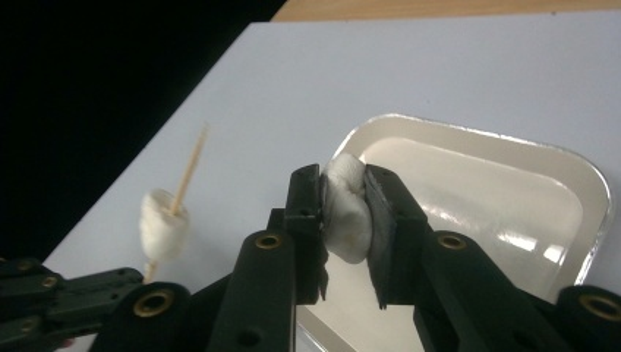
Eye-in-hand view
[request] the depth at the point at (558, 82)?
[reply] The camera sees the point at (558, 82) at a depth of 8 in.
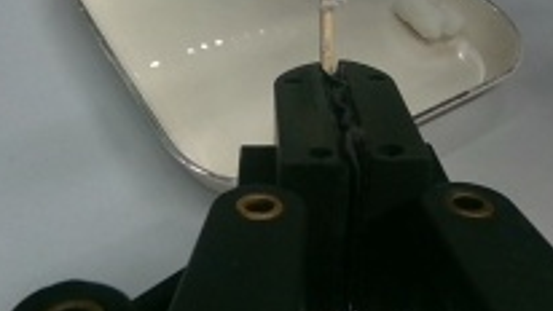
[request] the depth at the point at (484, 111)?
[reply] The camera sees the point at (484, 111) at a depth of 9 in.
